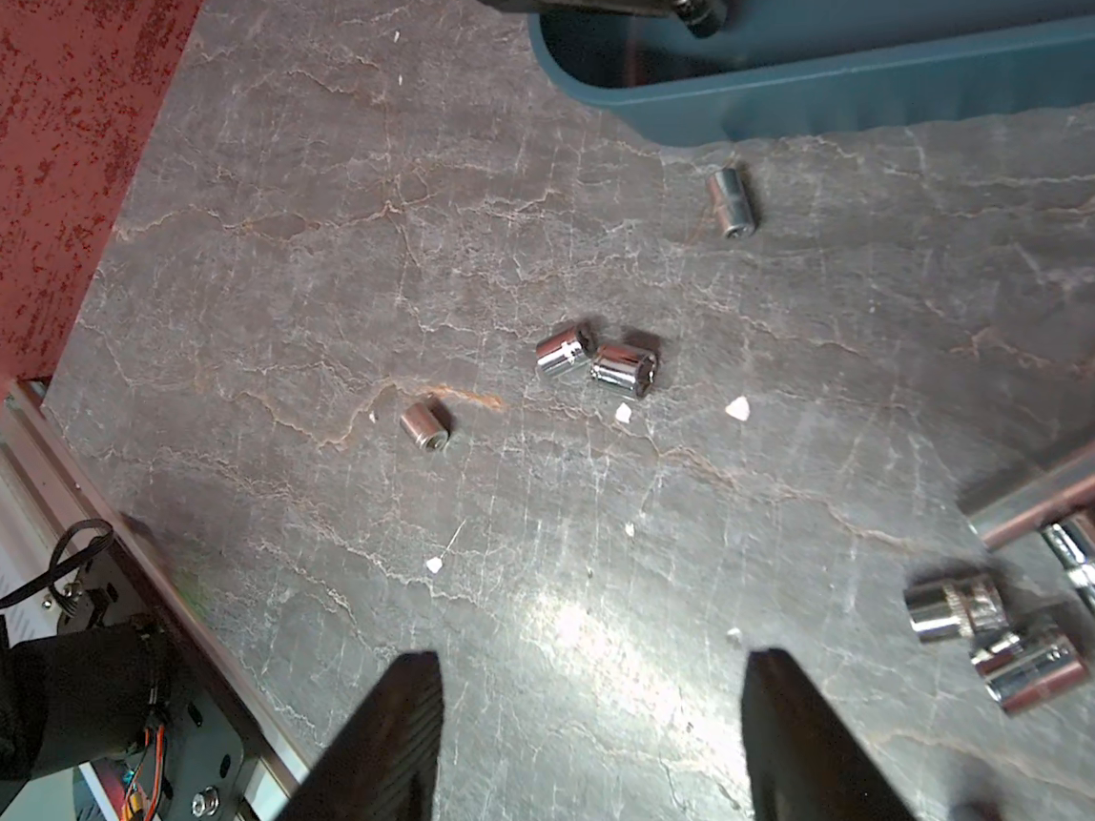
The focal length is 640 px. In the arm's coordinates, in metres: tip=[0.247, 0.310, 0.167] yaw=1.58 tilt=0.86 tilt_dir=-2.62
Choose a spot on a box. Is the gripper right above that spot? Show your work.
Box: at (899, 97)
Spot straight below the gripper: (803, 584)
Offset right in the picture ≈ 0.049 m
Offset up in the picture ≈ 0.142 m
Picture right, in the arm's axes = (cos(yaw), sin(yaw)) = (cos(1.58), sin(1.58)) = (-0.009, 1.000)
Picture up, in the arm's axes = (-sin(yaw), cos(yaw)) = (-1.000, -0.009)
Move = offset right × picture right + offset up × picture up = 0.049 × (-0.009, 1.000) + 0.142 × (-1.000, -0.009) = (-0.142, 0.048) m
Target = tip + move = (0.247, 0.310) + (-0.142, 0.048) = (0.105, 0.358) m
Length of the move = √((-0.142)² + 0.048²) = 0.150 m
Lined up (within 0.02 m)? 0.150 ≥ 0.02, so no
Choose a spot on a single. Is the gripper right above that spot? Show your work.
Single: at (423, 424)
Spot straight below the gripper: (803, 584)
Offset right in the picture ≈ -0.165 m
Offset up in the picture ≈ 0.059 m
Picture right, in the arm's axes = (cos(yaw), sin(yaw)) = (cos(1.58), sin(1.58)) = (-0.009, 1.000)
Picture up, in the arm's axes = (-sin(yaw), cos(yaw)) = (-1.000, -0.009)
Move = offset right × picture right + offset up × picture up = -0.165 × (-0.009, 1.000) + 0.059 × (-1.000, -0.009) = (-0.058, -0.166) m
Target = tip + move = (0.247, 0.310) + (-0.058, -0.166) = (0.189, 0.144) m
Length of the move = √((-0.058)² + (-0.166)²) = 0.176 m
Lined up (within 0.02 m)? 0.176 ≥ 0.02, so no
